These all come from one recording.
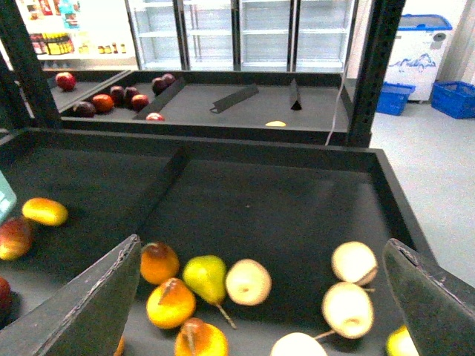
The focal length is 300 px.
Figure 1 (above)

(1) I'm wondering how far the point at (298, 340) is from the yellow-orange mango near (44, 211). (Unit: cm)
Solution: distance from the yellow-orange mango near (44, 211) to the point at (298, 340) is roughly 61.0 centimeters
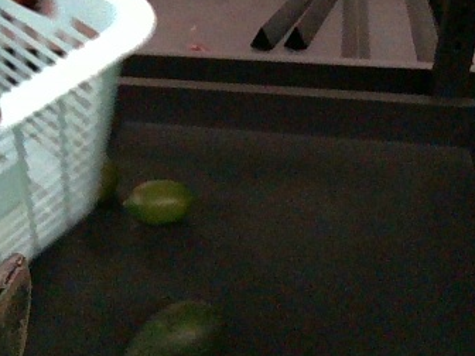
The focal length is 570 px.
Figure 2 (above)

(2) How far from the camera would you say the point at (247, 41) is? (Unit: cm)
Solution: In camera coordinates, the point at (247, 41) has a depth of 114.9 centimeters.
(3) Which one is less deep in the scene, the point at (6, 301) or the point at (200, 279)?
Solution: Looking at the point at (6, 301) and the point at (200, 279), what sits nearer the lens is the point at (6, 301).
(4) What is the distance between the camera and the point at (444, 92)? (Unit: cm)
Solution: The point at (444, 92) has a depth from the camera of 84.7 centimeters.
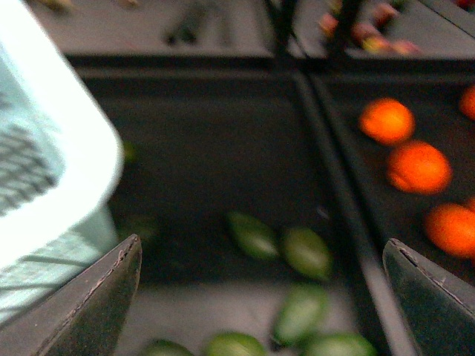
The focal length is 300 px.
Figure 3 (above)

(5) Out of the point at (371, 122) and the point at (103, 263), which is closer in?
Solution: Between the point at (371, 122) and the point at (103, 263), the lens is nearest to the point at (103, 263).
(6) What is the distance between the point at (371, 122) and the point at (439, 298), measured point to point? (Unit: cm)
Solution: The point at (371, 122) and the point at (439, 298) sit about 64.9 centimeters from each other.
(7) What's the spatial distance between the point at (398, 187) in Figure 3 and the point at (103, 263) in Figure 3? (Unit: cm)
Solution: The straight-line distance between the point at (398, 187) in Figure 3 and the point at (103, 263) in Figure 3 is 59.5 centimeters.
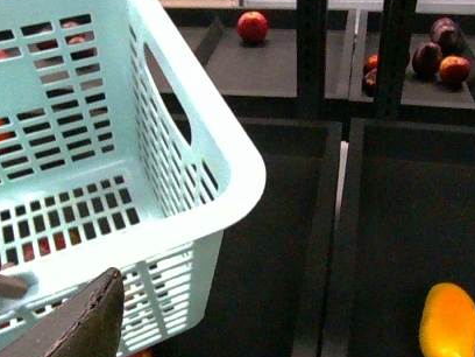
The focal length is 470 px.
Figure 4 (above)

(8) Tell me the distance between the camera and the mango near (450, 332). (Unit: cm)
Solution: The depth of the mango near (450, 332) is 46.1 centimeters.
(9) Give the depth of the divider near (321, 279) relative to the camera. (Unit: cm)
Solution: Looking through the camera, the divider near (321, 279) is about 49.7 centimeters away.
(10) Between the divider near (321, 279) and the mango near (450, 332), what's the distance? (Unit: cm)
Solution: In the real scene, the divider near (321, 279) and the mango near (450, 332) are separated by 14.4 centimeters, point to point.
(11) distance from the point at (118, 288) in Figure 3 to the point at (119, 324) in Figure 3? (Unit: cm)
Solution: The 3D distance between the point at (118, 288) in Figure 3 and the point at (119, 324) in Figure 3 comes to 1.2 centimeters.
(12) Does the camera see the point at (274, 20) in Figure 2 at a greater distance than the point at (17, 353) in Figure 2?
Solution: yes
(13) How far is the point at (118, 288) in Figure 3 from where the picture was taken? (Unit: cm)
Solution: The z-distance from the camera to the point at (118, 288) in Figure 3 is 8.3 centimeters.
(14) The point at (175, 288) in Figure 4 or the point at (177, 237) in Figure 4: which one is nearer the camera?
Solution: Of the point at (175, 288) in Figure 4 and the point at (177, 237) in Figure 4, the camera is closer to the point at (177, 237) in Figure 4.
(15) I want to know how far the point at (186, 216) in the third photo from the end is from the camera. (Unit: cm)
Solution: The point at (186, 216) in the third photo from the end has a depth from the camera of 73.0 centimeters.
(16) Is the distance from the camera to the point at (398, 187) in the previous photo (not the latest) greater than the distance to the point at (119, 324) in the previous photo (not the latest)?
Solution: yes
